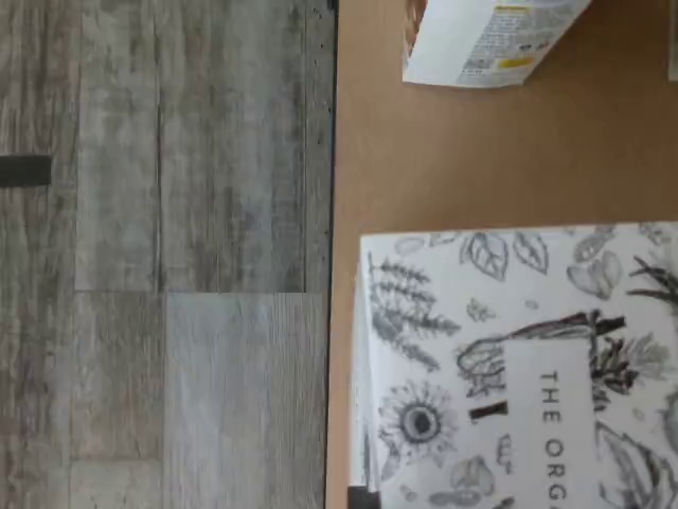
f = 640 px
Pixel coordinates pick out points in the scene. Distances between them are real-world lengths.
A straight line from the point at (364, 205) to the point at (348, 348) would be 2.7in long.
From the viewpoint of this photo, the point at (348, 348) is 11.8in away.
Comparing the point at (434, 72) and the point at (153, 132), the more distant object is the point at (153, 132).
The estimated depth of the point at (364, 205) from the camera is 12.0in.
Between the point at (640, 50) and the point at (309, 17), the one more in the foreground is the point at (640, 50).
